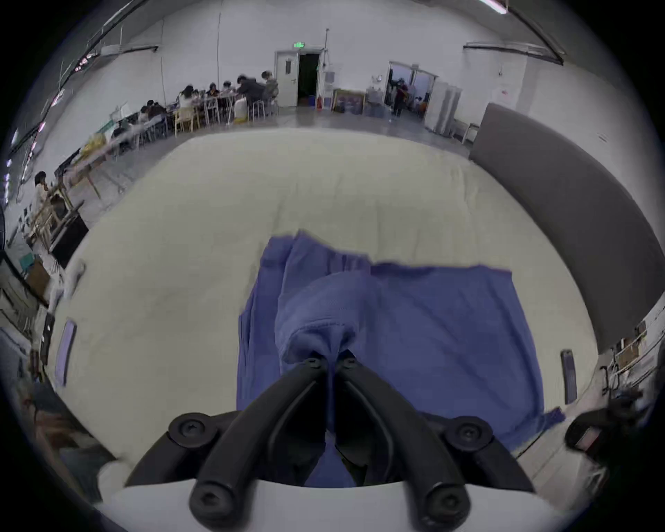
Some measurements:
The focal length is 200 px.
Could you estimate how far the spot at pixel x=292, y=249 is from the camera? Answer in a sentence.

The spot at pixel x=292, y=249 appears at a camera distance of 311 mm.

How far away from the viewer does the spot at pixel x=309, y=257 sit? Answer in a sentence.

Measured from the camera, the spot at pixel x=309, y=257 is 302 mm away.

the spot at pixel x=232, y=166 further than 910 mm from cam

no

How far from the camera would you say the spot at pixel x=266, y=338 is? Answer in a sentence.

Seen from the camera, the spot at pixel x=266, y=338 lies at a depth of 228 mm.

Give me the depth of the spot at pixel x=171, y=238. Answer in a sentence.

From the lens, the spot at pixel x=171, y=238 is about 339 mm away.

